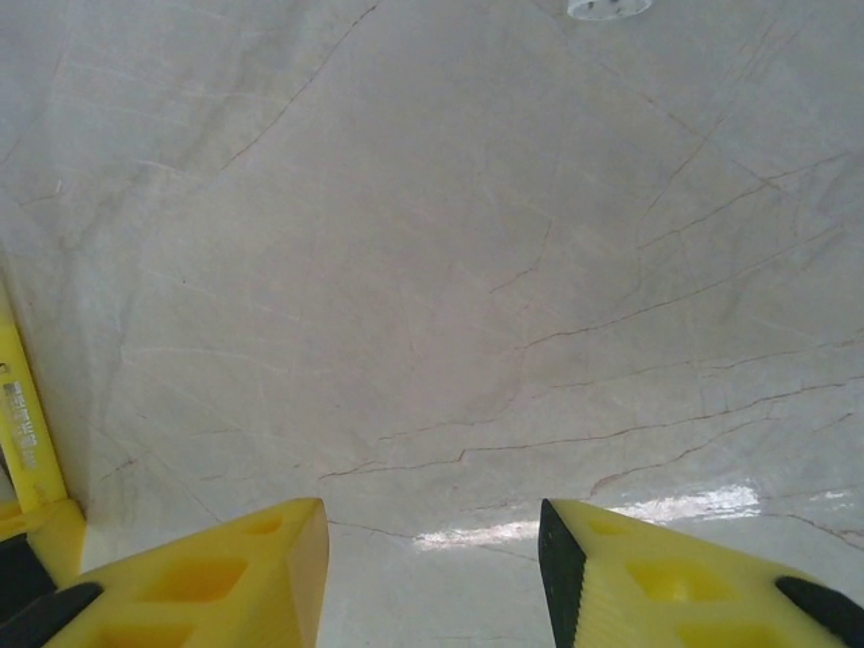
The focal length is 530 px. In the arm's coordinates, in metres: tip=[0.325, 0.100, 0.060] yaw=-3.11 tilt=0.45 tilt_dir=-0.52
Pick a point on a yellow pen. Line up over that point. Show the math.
Yellow pen: at (27, 419)
Spot straight below the gripper: (504, 421)
Error right in the image ≈ -0.193 m
Error up in the image ≈ -0.027 m
Image right, in the arm's axes = (cos(yaw), sin(yaw)) = (cos(-3.11), sin(-3.11)) = (-1.000, -0.032)
Image up, in the arm's axes = (-sin(yaw), cos(yaw)) = (0.032, -1.000)
Move = error right × image right + error up × image up = -0.193 × (-1.000, -0.032) + (-0.027) × (0.032, -1.000) = (0.192, 0.033) m
Goal = tip + move = (0.325, 0.100) + (0.192, 0.033) = (0.517, 0.133) m
Length of the move = √(0.192² + 0.033²) = 0.195 m
Lined up to begin with (within 0.02 m)? 0.195 ≥ 0.02, so no
